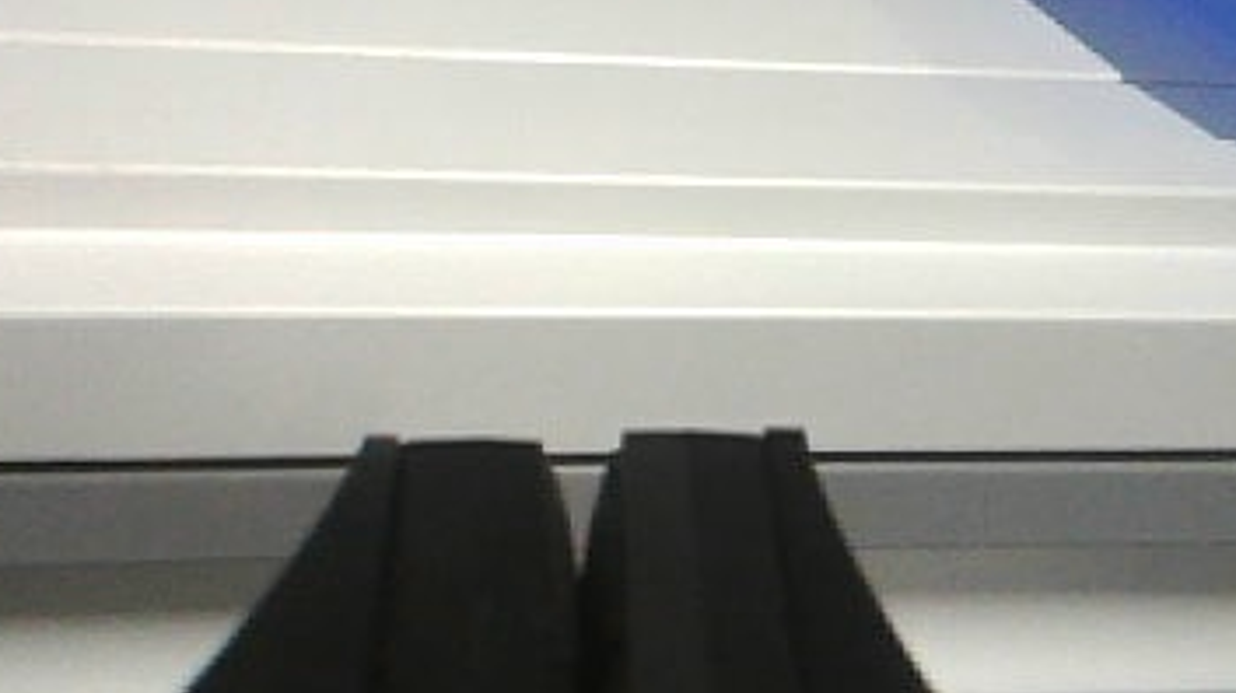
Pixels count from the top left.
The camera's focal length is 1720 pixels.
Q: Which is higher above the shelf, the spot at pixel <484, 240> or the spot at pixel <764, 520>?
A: spot at pixel <764, 520>
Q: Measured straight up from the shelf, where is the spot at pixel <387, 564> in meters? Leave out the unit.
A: 0.060
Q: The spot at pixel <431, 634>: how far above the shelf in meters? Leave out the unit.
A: 0.061
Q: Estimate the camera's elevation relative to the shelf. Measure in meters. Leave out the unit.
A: 0.123
